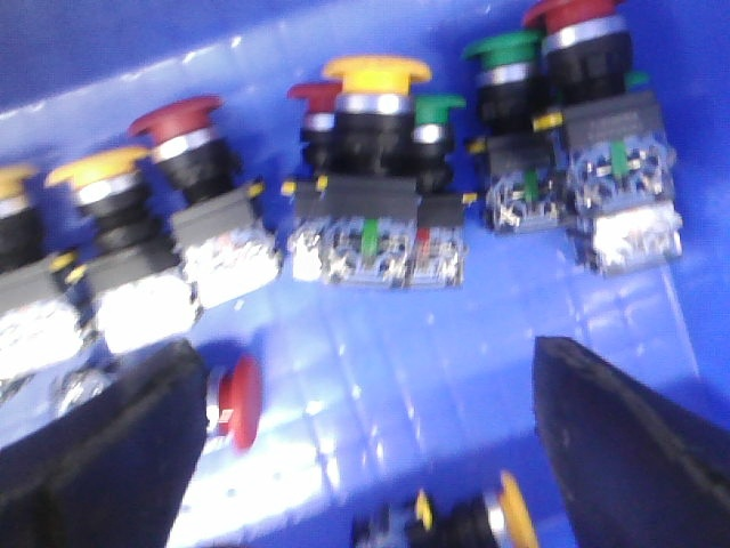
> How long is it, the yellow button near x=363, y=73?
37 mm.
